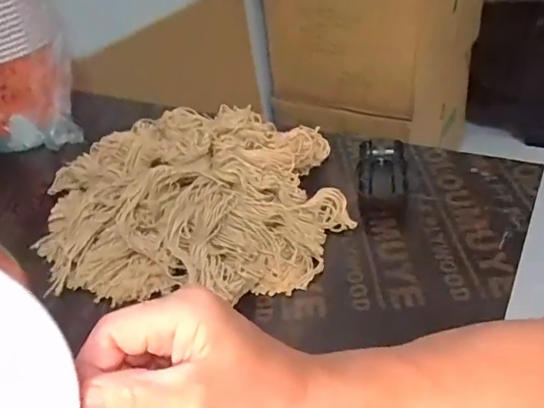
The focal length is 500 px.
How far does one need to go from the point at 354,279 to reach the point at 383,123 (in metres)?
1.157

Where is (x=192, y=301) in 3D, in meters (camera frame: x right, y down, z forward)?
(-0.038, 0.047, 0.240)

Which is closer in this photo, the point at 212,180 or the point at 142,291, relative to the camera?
the point at 142,291

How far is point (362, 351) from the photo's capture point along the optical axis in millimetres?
282

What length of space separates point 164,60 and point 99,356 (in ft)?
4.033

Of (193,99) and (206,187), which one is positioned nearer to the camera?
(206,187)

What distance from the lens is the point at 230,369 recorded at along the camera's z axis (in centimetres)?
22.8

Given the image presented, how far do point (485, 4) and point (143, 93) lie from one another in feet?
4.531

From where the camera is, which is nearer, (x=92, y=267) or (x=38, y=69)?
(x=92, y=267)

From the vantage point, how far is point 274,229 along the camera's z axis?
46.6cm

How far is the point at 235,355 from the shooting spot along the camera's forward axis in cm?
23.1

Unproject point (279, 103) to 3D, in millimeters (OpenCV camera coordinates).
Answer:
(23, -294, 1453)

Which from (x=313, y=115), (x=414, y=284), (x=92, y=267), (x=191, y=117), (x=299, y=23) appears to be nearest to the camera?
(x=414, y=284)

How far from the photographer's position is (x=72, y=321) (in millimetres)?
454

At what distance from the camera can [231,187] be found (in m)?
0.501

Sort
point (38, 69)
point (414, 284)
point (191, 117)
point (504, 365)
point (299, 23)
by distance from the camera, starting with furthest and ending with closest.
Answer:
point (299, 23)
point (38, 69)
point (191, 117)
point (414, 284)
point (504, 365)

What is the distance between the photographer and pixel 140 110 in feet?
2.548

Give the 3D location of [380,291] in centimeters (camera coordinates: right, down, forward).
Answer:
(9.3, 7.5, 42.7)

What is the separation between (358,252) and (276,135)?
184 mm

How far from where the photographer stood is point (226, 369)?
0.747 ft

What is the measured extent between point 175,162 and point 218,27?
83.2cm

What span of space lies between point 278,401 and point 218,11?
3.668 ft

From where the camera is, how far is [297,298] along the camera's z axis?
0.435m
